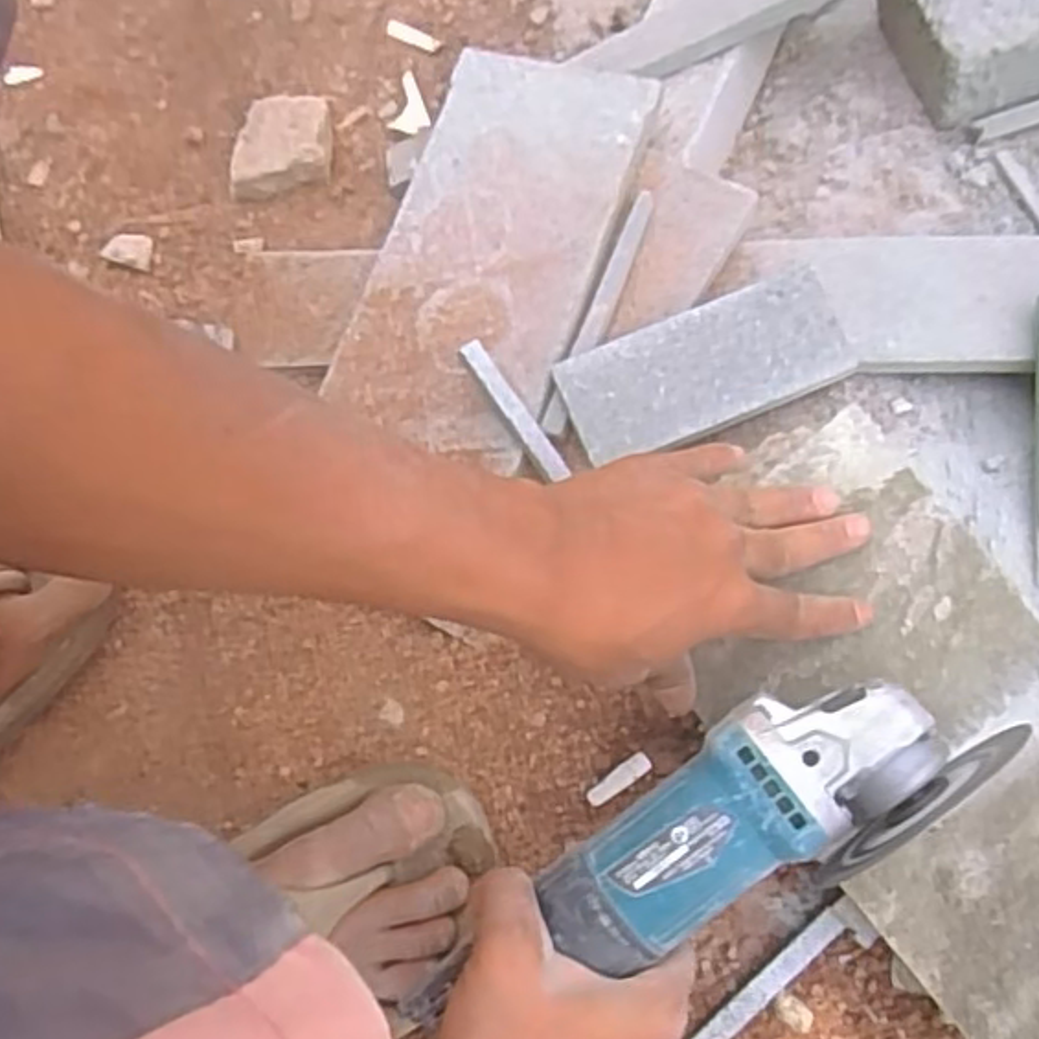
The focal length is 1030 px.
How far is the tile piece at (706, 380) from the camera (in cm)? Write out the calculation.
Edges: (571, 425), (836, 316)
Real span ≈ 15.2 cm
Span in the image = √((836 - 571)² + (425 - 316)²) = 287 px
Depth = focal length · real span / span in the image = 1030 · 15.2 / 287 = 54.6 cm
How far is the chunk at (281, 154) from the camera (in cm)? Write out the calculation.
Edges: (280, 94), (280, 195)
Real span ≈ 6.4 cm
Span in the image = 195 - 94 = 101 px
Depth = focal length · real span / span in the image = 1030 · 6.4 / 101 = 65.3 cm
